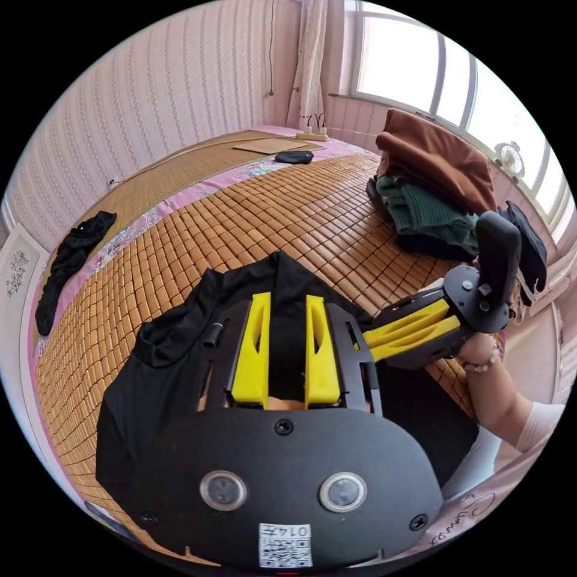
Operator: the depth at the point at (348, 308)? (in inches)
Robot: 11.1in.
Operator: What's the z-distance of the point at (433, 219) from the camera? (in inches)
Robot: 10.0in.
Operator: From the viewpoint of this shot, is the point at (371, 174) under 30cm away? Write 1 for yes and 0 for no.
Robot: 0
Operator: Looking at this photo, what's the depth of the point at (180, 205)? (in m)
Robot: 0.447m.
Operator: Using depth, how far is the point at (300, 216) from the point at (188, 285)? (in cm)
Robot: 30.7cm.
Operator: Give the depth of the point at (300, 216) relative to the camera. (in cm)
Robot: 40.1cm.
